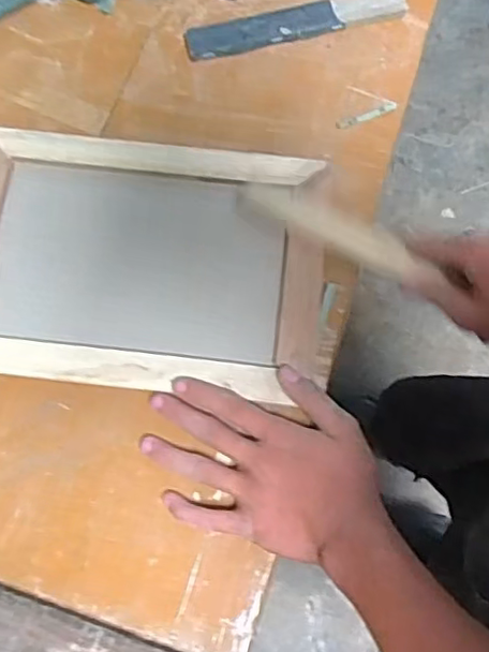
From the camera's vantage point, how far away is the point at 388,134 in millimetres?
562

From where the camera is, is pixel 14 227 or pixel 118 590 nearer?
pixel 118 590

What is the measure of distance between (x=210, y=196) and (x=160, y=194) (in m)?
0.04

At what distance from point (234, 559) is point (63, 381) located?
0.601ft

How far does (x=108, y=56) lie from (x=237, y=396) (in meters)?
0.34

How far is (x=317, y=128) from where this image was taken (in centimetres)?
56.6

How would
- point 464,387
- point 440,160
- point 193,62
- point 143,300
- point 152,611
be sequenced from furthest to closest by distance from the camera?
point 440,160 > point 464,387 > point 193,62 > point 143,300 > point 152,611

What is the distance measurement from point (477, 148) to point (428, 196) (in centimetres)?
17.1

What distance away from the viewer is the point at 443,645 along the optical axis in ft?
1.10

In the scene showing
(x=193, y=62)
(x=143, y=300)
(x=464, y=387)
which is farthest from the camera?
(x=464, y=387)

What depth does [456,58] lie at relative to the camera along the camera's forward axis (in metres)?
1.52

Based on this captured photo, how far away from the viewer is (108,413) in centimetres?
49.9

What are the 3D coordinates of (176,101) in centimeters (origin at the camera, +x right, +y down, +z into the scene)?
(-6.1, -20.2, 58.0)

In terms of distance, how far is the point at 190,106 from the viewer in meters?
0.58

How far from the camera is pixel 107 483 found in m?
0.48

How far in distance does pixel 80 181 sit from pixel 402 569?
0.39m

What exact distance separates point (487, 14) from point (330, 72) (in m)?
1.22

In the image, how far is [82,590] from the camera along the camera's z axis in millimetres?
462

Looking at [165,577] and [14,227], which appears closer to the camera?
[165,577]

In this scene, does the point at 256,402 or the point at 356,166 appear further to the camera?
the point at 356,166

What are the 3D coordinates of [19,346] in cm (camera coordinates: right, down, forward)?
(-17.3, 1.6, 50.8)

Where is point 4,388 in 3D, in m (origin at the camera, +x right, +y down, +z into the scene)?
(-0.183, 0.048, 0.506)

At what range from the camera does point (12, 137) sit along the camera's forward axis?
0.56m
